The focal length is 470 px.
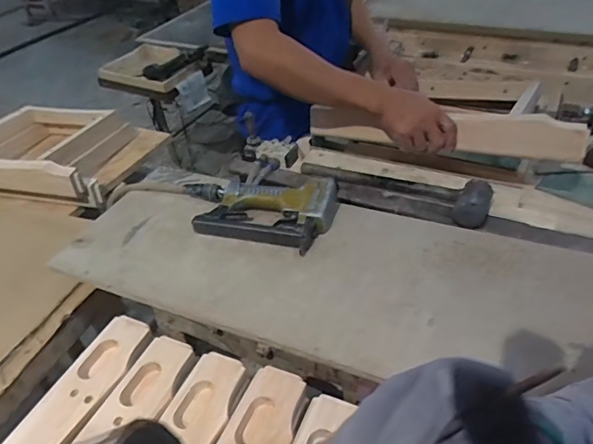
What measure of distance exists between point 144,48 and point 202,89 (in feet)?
1.766

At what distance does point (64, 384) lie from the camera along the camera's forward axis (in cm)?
56.4

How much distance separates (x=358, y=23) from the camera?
1.298 m

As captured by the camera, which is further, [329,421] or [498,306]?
[498,306]

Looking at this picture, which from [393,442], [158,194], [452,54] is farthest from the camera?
[452,54]

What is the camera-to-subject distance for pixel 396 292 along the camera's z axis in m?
0.611

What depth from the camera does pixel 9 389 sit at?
0.733m

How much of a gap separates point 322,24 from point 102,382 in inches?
40.01

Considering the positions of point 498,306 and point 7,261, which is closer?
point 498,306

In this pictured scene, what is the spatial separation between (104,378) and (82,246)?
22.6 centimetres

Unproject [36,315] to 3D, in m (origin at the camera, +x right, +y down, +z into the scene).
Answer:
(-0.448, 0.162, 0.810)

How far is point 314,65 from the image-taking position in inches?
32.55

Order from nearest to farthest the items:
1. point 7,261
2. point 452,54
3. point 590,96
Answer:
point 7,261
point 590,96
point 452,54

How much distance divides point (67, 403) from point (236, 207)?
0.343m

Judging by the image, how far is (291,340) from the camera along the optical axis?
54.5cm

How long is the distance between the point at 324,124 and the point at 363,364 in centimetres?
58.3

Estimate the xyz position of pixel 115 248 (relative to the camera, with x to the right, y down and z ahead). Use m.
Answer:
(-0.270, 0.040, 0.704)

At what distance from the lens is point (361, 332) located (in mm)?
561

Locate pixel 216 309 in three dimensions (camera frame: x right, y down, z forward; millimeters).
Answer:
(-100, 110, 592)

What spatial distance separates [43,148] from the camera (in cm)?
145.0

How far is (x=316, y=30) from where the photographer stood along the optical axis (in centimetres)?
120.9

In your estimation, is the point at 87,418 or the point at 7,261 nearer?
the point at 87,418

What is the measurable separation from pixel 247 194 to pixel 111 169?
25.91 inches
